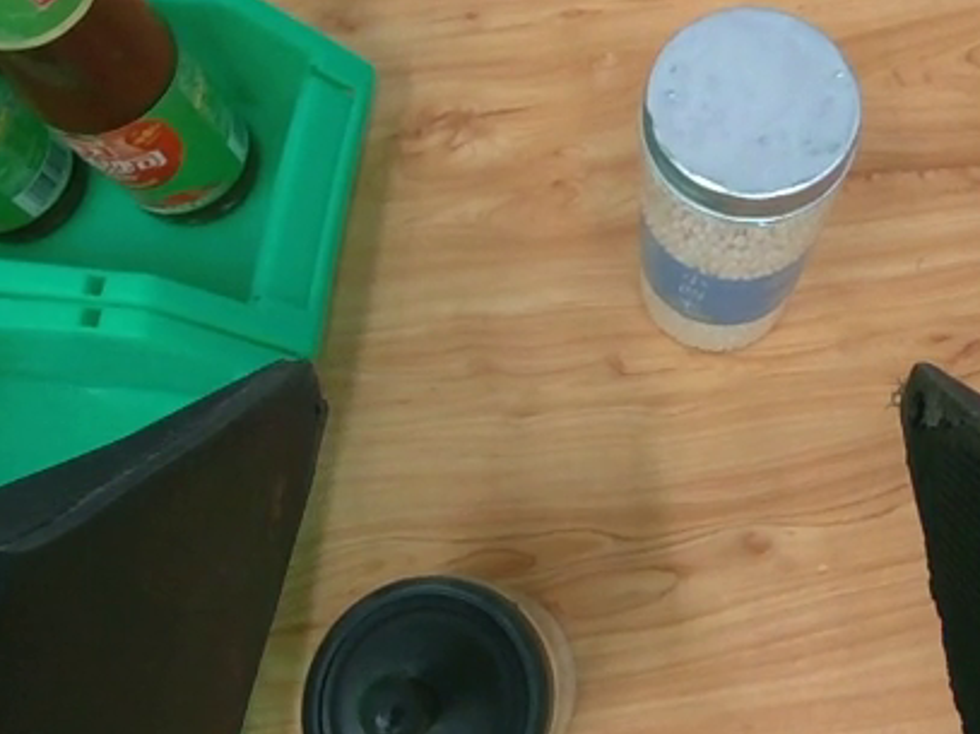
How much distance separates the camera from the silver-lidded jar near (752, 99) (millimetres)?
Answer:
Maybe 270 millimetres.
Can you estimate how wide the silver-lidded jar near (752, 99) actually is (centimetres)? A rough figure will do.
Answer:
Approximately 5 centimetres.
